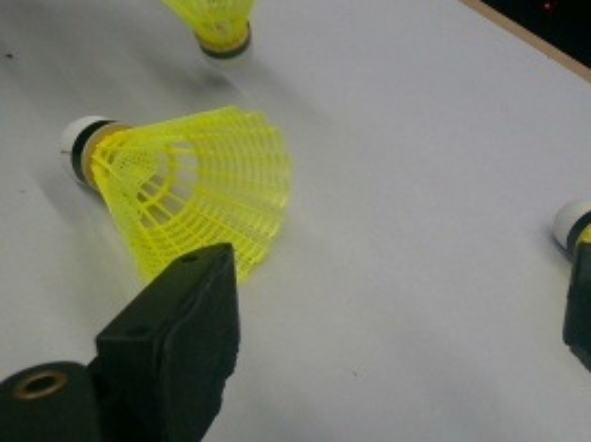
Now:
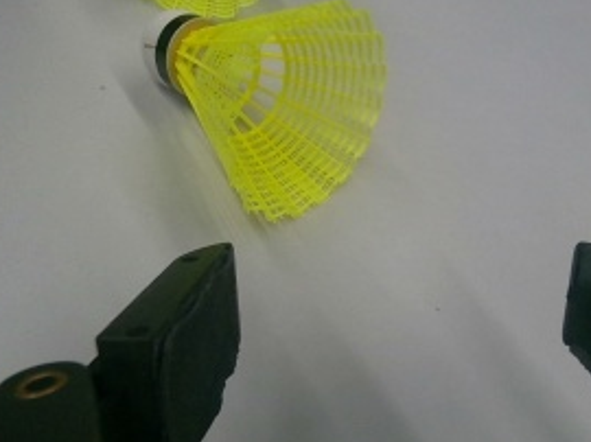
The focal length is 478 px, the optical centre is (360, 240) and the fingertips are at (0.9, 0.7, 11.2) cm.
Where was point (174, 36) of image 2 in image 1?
[88, 141]
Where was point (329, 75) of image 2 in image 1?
[238, 165]
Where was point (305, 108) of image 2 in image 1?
[220, 196]
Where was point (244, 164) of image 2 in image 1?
[162, 254]
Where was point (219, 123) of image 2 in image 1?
[138, 216]
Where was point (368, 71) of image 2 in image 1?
[273, 159]
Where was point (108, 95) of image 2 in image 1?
[27, 198]
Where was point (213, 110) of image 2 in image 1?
[132, 204]
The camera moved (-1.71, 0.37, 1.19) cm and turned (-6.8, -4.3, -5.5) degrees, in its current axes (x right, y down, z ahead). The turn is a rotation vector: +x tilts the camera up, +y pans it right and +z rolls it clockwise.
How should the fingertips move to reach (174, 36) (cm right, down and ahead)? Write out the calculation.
Same point in image 1: (88, 141)
Lens distortion: small
Corrected for the turn = (88, 141) rotated by (6.8, 4.3, 5.5) degrees = (138, 61)
Disparity in x = 138 - 174 = -36 px
Pixels from centre = 138 - 360 = -222 px
Depth = (focal length · move right - pixels from centre · move ahead) / disparity = (478 · (-1.71) - (-222) · 1.19) / (-36) = (-817.38 - (-264.18)) / (-36) = -553.2 / (-36) = 15.4 cm
Right of the camera ≈ -6.1 cm
Down from the camera ≈ -6.7 cm
Offset = (right, down, depth) - fingertips = (-6.1, -6.7, 15.4) - (0.9, 0.7, 11.2) = (-7.0, -7.4, 4.2) cm
Would the fingertips close on that exact spot? no
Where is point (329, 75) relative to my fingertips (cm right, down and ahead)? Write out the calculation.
Same point in image 1: (238, 165)
Lens distortion: small
Corrected for the turn = (238, 165) rotated by (6.8, 4.3, 5.5) degrees = (283, 97)
Disparity in x = 283 - 329 = -46 px
Pixels from centre = 283 - 360 = -77 px
Depth = (focal length · move right - pixels from centre · move ahead) / disparity = (478 · (-1.71) - (-77) · 1.19) / (-46) = (-817.38 - (-91.63)) / (-46) = -725.75 / (-46) = 15.8 cm
Right of the camera = (x - centre x) · depth / focal length = (329 - 360) · 15.8 / 478 = -1.0 cm
Down from the camera = (y - centre y) · depth / focal length = (75 - 240) · 15.8 / 478 = -5.5 cm
Offset = (right, down, depth) - fingertips = (-1.0, -5.5, 15.8) - (0.9, 0.7, 11.2) = (-1.9, -6.2, 4.6) cm
Would the fingertips close on that exact spot? no
